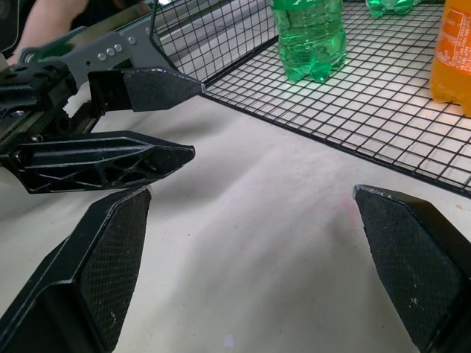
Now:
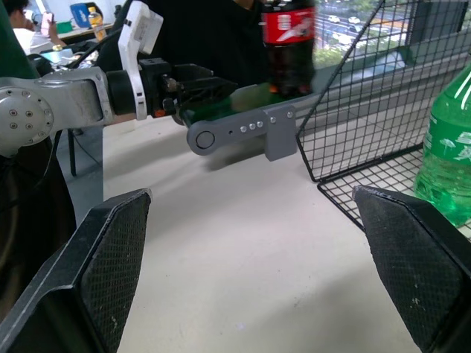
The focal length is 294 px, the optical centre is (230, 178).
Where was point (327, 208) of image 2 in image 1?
[209, 108]
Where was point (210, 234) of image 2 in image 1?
hidden
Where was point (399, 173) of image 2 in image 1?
[271, 58]
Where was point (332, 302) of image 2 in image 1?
[221, 176]
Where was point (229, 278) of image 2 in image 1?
hidden
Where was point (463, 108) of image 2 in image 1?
out of view
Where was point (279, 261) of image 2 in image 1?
hidden
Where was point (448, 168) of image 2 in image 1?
[294, 19]
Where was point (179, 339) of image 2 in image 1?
hidden
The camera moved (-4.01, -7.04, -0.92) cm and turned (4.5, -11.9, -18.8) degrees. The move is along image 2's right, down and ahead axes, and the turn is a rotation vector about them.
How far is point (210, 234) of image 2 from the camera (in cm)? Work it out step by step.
Same point in image 1: hidden, so can't triangulate
Estimated depth ≈ 28.5 cm
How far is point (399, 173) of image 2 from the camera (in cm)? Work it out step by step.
Same point in image 1: (271, 58)
Lens distortion: small
Corrected for the turn = (271, 58) rotated by (-4.5, 11.9, 18.8) degrees = (368, 107)
Parallax in y = 107 - 173 = -66 px
Pixels from centre = 107 - 178 = -71 px
Depth = (focal length · move down - pixels from centre · move ahead) / parallax = (294 · (-7.04) - (-71) · (-0.92)) / (-66) = (-2069.76 - 65.32) / (-66) = -2135.08 / (-66) = 32.3 cm
